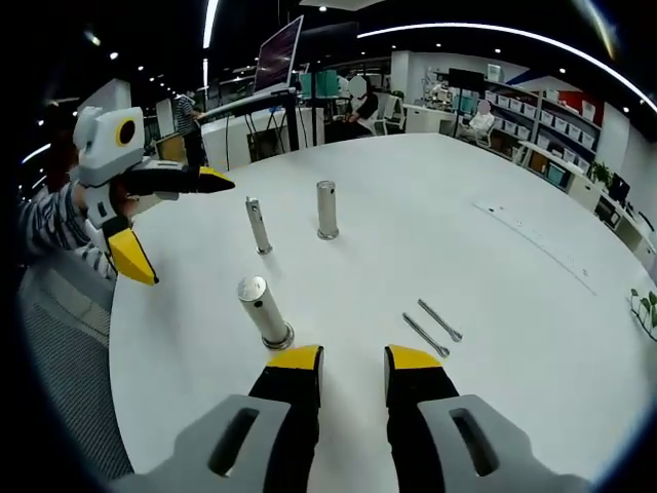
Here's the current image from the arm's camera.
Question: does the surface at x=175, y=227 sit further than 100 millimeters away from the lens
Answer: yes

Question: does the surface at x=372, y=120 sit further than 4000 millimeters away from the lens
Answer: no

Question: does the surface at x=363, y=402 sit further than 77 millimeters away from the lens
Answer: yes

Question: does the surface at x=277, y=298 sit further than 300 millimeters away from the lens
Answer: no

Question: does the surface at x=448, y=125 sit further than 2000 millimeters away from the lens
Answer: yes

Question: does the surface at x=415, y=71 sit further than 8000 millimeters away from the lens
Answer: no

